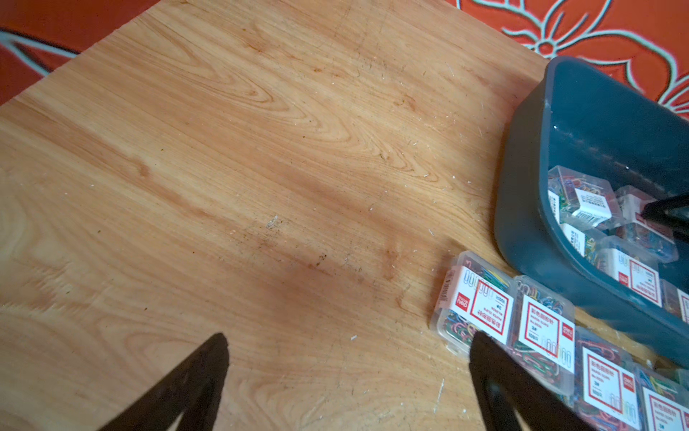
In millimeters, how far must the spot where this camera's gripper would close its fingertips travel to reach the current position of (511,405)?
54

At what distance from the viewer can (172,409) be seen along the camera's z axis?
0.223 ft

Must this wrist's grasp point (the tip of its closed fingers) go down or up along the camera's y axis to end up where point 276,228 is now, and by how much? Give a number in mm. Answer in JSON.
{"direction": "up", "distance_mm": 35}

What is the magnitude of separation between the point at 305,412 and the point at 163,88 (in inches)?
10.81

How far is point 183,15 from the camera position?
257 mm

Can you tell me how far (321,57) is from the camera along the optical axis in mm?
280

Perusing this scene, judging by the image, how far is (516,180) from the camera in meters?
0.23

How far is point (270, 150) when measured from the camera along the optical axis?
0.726 feet

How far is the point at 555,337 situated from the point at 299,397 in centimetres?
19.5

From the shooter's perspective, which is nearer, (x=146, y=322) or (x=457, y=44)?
(x=146, y=322)

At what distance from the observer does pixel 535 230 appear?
0.18 m

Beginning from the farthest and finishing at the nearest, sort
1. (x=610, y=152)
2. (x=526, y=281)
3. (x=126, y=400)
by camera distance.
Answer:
(x=610, y=152) > (x=526, y=281) > (x=126, y=400)

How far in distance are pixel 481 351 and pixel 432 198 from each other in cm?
16.9

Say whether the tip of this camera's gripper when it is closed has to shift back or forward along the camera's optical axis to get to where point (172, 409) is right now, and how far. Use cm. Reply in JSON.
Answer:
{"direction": "back", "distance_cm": 2.8}

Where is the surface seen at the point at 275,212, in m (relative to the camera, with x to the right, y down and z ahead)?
(-0.061, 0.003, 0.201)

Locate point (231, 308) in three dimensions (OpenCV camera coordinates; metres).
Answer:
(-0.081, 0.065, 0.168)

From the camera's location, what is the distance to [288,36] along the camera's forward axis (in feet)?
0.92

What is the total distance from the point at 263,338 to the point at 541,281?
0.23 meters

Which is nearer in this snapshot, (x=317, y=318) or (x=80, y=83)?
(x=317, y=318)

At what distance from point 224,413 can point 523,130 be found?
1.101 ft

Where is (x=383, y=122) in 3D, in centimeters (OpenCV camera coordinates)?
(3.8, -8.8, 26.4)

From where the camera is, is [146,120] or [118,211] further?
[146,120]

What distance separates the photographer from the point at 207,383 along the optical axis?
3.29 inches

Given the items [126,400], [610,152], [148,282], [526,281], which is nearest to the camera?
[126,400]

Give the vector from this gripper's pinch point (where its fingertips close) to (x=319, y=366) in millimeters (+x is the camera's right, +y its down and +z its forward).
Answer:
(-20, 52, 72)

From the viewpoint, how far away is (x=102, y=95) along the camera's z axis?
205 mm

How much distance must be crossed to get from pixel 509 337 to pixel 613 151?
1.004 ft
